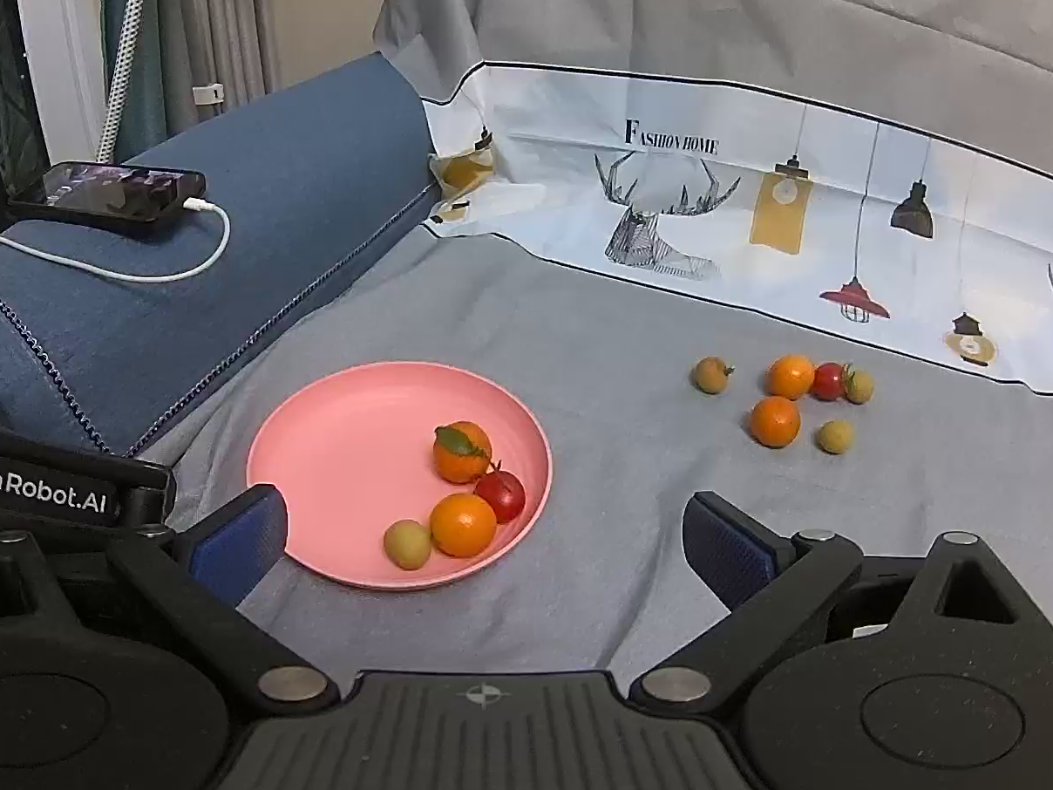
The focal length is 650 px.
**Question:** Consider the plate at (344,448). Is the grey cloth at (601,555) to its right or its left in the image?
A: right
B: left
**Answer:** A

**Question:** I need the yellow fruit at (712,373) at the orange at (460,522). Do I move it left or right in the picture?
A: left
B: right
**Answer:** A

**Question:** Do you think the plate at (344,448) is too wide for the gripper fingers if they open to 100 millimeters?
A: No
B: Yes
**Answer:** B

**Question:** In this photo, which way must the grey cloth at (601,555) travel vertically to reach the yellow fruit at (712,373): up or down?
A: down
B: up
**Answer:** B

